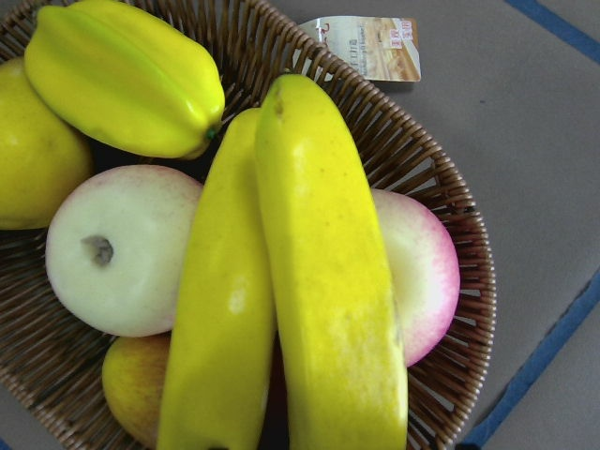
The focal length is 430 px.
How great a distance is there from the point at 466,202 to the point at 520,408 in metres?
0.122

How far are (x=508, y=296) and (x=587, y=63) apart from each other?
138mm

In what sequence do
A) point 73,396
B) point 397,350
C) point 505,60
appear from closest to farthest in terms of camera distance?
point 397,350, point 73,396, point 505,60

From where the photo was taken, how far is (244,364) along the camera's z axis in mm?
132

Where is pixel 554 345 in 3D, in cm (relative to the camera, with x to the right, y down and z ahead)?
(13.7, 6.6, 23.3)

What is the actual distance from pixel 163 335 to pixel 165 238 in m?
0.051

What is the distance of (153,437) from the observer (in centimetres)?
19.7

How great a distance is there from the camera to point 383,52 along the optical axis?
0.810 feet

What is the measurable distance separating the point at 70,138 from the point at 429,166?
17.3 centimetres

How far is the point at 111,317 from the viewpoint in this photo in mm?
180

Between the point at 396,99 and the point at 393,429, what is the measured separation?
18.7cm

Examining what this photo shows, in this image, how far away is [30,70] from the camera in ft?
0.667

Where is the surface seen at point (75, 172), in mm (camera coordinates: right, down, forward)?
(-108, -25, 208)

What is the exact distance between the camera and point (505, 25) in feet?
0.811

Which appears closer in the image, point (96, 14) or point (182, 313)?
point (182, 313)

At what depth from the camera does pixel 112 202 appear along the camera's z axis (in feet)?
0.585

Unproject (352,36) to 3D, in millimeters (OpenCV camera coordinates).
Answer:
(30, -107, 248)

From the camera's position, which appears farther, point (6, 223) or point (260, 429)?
point (6, 223)

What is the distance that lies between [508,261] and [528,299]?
0.023 m

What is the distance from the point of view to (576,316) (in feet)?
0.765

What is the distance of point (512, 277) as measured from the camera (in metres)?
0.237

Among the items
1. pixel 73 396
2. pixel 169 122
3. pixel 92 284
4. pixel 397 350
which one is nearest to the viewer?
pixel 397 350

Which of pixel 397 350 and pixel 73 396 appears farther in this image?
pixel 73 396
